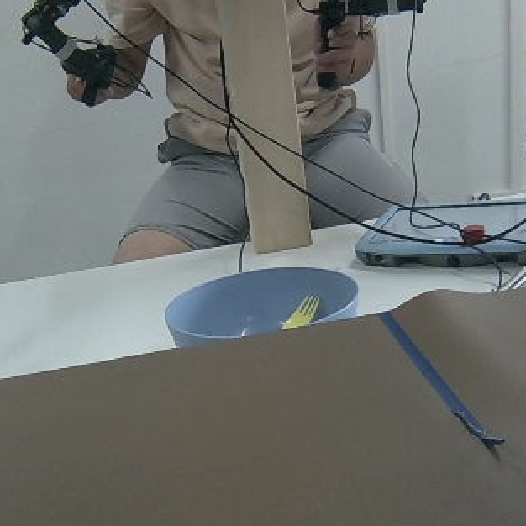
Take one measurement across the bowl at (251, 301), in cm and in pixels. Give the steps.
Actual size ≈ 19.7 cm
Edges: (165, 319), (355, 283)
Size in pixels = √((355 - 165)² + (319 - 283)²) = 193 px
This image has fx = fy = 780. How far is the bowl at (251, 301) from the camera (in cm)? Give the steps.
Depth = focal length · actual size / size in pixels = 780 · 19.7 / 193 = 79.6 cm
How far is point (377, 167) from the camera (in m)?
1.513
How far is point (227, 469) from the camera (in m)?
0.491
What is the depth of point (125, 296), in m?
1.165
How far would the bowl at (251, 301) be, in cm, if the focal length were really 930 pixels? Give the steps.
Depth = focal length · actual size / size in pixels = 930 · 19.7 / 193 = 94.9 cm
